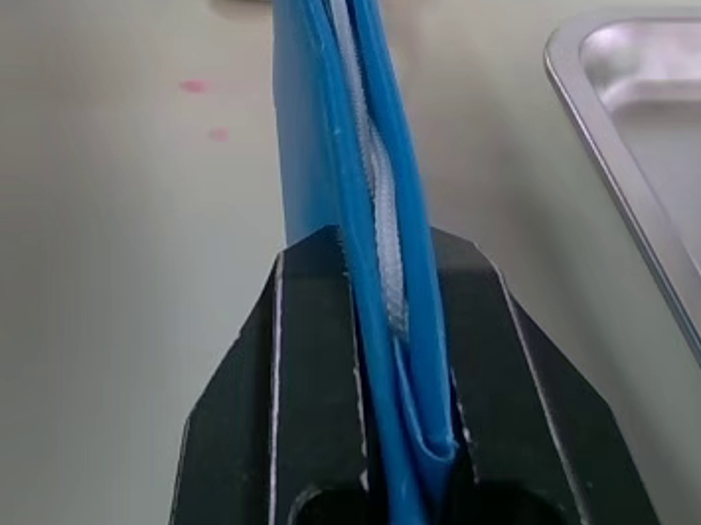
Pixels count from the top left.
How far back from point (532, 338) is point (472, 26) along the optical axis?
About 9.1 inches

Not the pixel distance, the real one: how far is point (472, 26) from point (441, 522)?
About 10.6 inches

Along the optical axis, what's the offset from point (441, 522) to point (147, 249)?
About 5.7 inches

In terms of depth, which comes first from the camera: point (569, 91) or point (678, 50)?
Point (569, 91)

